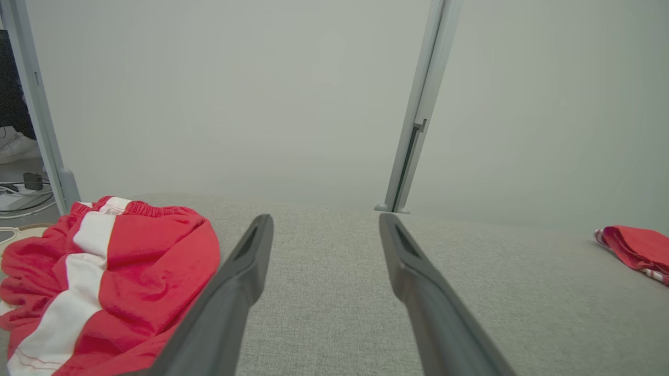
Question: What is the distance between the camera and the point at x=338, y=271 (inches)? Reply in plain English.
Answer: The range from the camera to the point at x=338, y=271 is 11.8 in.

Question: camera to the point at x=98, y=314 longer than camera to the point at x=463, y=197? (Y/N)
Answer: N.

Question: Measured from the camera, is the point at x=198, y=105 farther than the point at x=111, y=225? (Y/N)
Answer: Y.

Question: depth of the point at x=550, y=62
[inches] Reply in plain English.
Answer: The photo places the point at x=550, y=62 at a depth of 26.2 in.

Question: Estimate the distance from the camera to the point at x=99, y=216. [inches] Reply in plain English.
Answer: Along the camera's viewing axis, the point at x=99, y=216 is 10.5 in out.

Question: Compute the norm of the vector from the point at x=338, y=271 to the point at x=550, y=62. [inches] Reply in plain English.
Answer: As the crow flies, the point at x=338, y=271 to the point at x=550, y=62 is 30.0 in.

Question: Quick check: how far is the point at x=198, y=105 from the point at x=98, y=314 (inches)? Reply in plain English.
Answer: Between the point at x=198, y=105 and the point at x=98, y=314, the distance is 25.3 in.

